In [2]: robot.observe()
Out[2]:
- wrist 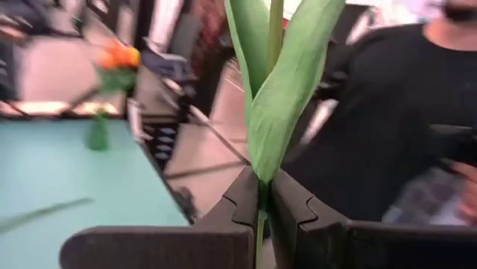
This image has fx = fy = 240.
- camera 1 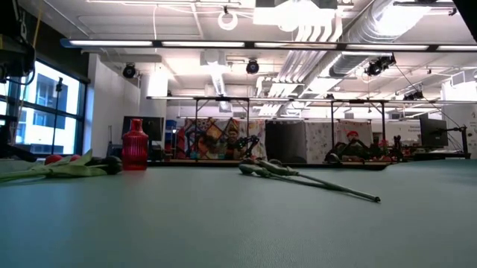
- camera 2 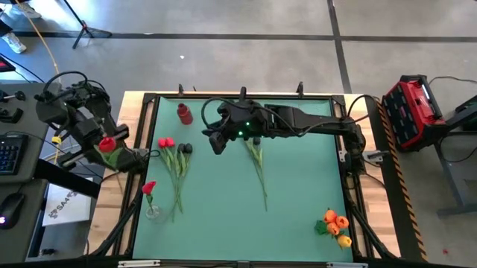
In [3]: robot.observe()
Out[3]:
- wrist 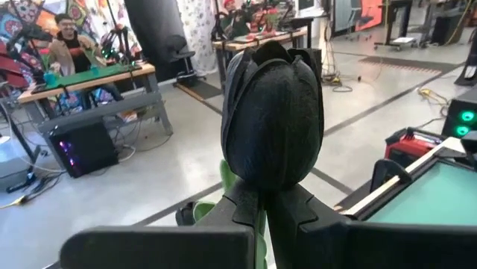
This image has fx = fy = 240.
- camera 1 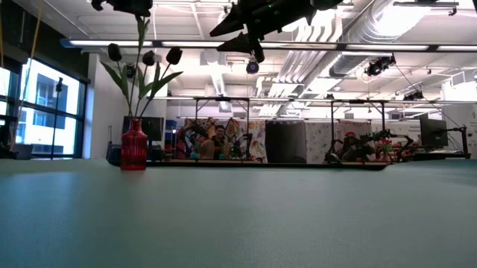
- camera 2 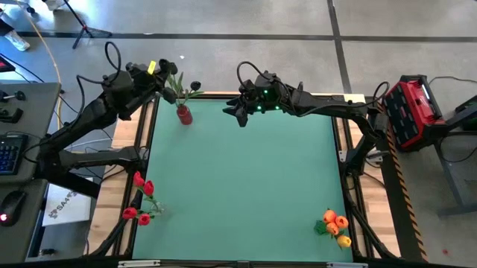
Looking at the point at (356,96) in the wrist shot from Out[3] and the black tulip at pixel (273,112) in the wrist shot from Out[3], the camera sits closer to the black tulip at pixel (273,112) in the wrist shot from Out[3].
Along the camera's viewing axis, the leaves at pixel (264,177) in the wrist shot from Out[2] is 3.6 inches out.
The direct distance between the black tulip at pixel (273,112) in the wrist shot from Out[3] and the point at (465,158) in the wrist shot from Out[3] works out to 33.3 inches.
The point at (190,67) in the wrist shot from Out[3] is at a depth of 186.3 inches.
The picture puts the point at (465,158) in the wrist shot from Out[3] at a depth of 26.0 inches.
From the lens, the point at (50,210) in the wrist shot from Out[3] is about 82.7 inches away.
